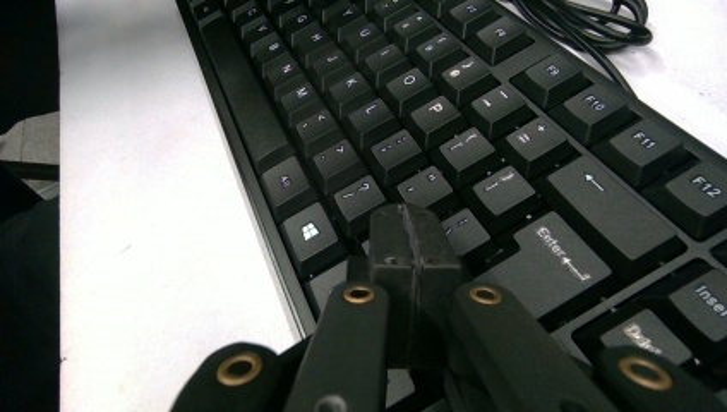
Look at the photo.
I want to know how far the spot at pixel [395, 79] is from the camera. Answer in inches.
5.7 inches.
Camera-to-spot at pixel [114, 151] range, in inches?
7.7 inches.
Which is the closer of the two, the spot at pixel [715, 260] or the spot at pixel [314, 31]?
The spot at pixel [715, 260].
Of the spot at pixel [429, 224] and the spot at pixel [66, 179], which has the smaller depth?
The spot at pixel [429, 224].
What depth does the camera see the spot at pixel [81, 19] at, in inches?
11.0 inches.
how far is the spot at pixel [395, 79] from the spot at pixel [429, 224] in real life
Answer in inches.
3.2 inches.
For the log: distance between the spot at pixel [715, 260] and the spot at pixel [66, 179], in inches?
10.4 inches.
